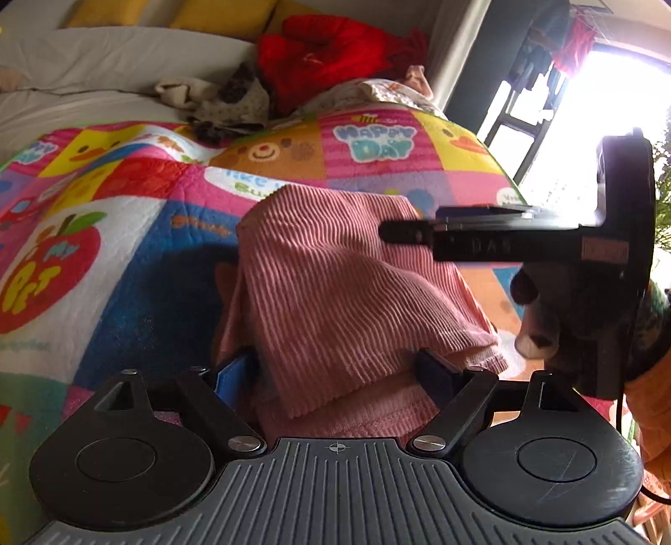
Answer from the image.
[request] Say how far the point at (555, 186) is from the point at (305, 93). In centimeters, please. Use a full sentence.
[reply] The segment joining the point at (555, 186) and the point at (305, 93) has a length of 244.4 centimeters.
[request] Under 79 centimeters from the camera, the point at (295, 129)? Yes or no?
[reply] yes
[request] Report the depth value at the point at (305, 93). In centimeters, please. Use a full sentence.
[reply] Along the camera's viewing axis, the point at (305, 93) is 81.1 centimeters out.
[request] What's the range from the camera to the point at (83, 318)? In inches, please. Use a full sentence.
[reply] The point at (83, 318) has a depth from the camera of 5.4 inches.
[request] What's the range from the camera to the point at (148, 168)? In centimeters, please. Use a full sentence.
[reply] In this image, the depth of the point at (148, 168) is roughly 28.8 centimeters.
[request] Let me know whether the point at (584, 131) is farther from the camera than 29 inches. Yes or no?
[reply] yes
